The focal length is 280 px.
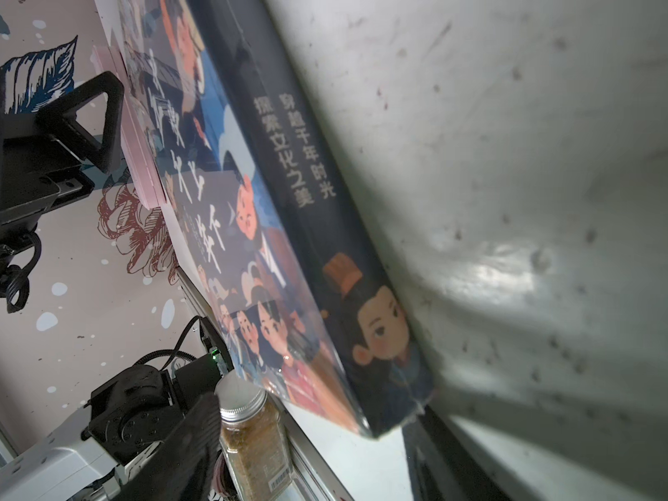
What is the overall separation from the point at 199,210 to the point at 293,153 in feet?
0.303

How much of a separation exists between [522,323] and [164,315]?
2.298 ft

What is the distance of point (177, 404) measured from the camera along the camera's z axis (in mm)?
314

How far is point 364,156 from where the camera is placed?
0.083m

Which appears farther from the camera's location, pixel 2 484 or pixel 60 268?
pixel 60 268

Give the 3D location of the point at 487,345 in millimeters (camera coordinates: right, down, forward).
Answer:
(38, 22, 73)

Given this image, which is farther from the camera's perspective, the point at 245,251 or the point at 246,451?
the point at 246,451

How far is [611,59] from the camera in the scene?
43mm

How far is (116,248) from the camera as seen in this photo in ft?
1.714

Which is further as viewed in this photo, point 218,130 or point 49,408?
point 49,408

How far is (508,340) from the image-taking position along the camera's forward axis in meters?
0.069

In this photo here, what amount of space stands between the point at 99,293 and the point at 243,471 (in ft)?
1.627

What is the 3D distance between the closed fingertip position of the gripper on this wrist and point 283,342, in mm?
24

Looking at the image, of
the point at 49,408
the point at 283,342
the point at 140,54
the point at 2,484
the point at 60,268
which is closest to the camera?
the point at 283,342

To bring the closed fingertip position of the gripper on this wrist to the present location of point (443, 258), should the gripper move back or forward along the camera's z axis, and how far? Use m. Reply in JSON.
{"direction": "back", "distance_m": 0.020}

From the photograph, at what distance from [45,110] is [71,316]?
0.449 meters

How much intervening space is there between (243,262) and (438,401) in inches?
3.41

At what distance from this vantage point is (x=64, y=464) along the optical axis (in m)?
0.258

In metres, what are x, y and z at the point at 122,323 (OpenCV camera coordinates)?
(-0.445, 0.144, 0.558)

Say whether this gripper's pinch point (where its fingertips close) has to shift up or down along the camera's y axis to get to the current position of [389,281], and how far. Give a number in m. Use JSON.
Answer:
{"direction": "up", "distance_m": 0.040}

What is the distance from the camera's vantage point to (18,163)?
188 millimetres

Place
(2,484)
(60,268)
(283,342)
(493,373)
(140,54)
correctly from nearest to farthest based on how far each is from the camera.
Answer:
(493,373), (283,342), (140,54), (2,484), (60,268)

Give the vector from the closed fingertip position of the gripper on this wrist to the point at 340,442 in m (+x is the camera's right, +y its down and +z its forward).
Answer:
(0.012, 0.056, 0.072)

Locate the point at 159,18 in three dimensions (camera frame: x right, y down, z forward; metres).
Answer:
(-0.070, -0.087, 0.106)

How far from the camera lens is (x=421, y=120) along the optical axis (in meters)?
0.067

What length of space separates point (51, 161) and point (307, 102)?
0.255 meters

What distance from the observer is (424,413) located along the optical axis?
0.086 meters
